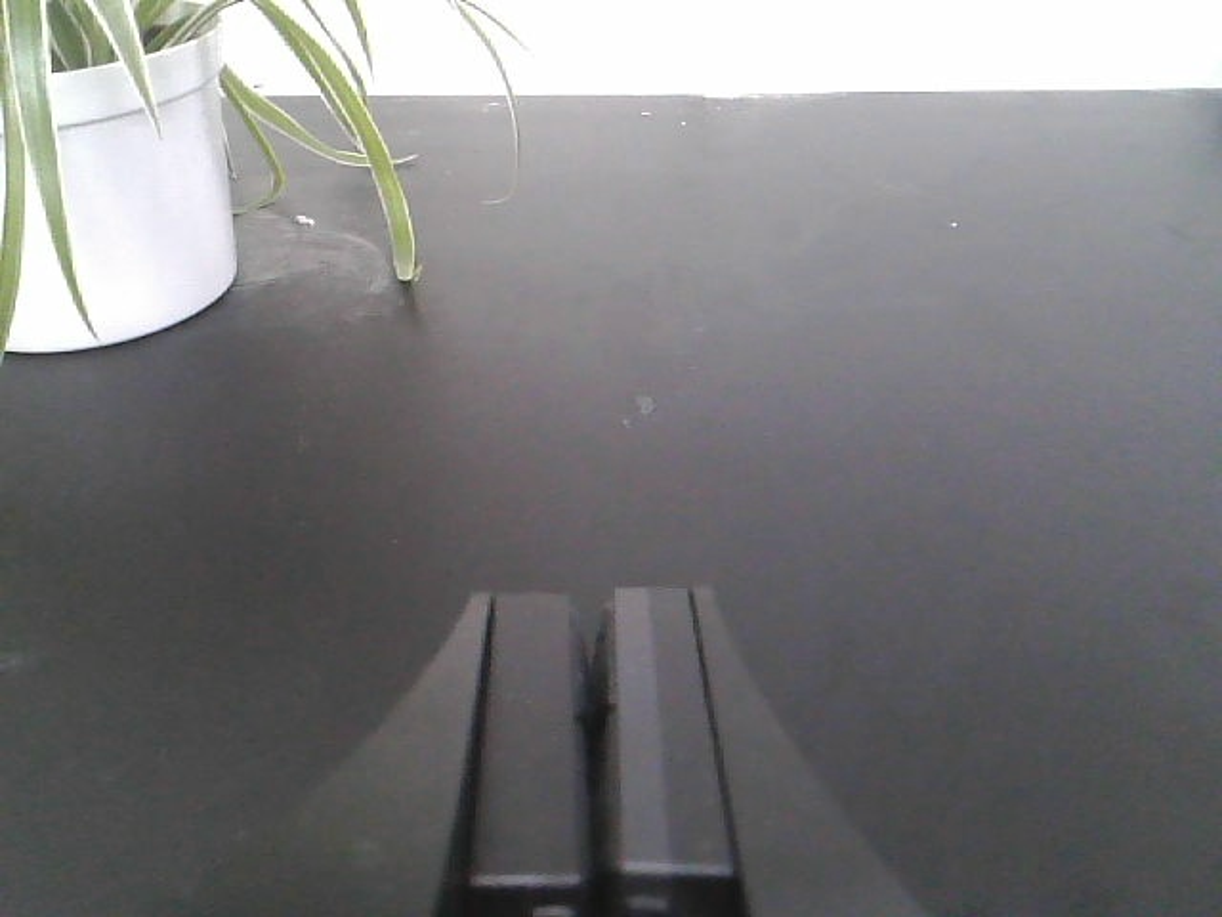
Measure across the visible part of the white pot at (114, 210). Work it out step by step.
Real span ≈ 12.6 cm
Opposite edges: (103, 67), (125, 339)
Span in the image = √((125 - 103)² + (339 - 67)²) = 273 px
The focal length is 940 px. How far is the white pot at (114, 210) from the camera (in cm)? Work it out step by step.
Distance from the camera = focal length × real span / span in the image = 940 × 12.6 / 273 = 43.4 cm
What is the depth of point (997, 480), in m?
0.360
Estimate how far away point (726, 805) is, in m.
0.082
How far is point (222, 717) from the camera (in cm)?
27.6
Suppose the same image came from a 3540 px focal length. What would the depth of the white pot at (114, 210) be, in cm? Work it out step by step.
Distance from the camera = focal length × real span / span in the image = 3540 × 12.6 / 273 = 163.4 cm
